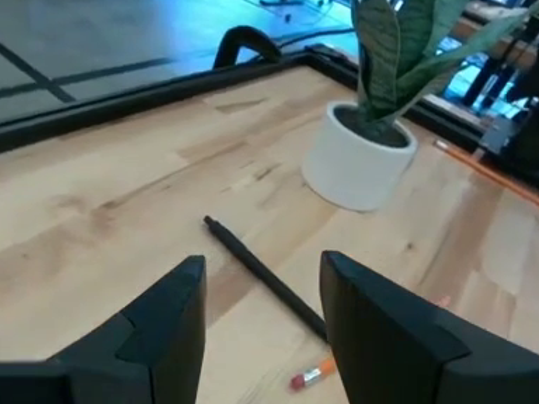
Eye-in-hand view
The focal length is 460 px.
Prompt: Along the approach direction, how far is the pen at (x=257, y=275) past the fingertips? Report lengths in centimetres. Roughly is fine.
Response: 21cm or so.

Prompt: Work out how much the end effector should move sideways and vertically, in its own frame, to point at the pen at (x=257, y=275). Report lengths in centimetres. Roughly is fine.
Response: Shift 2cm to the right and 12cm down.

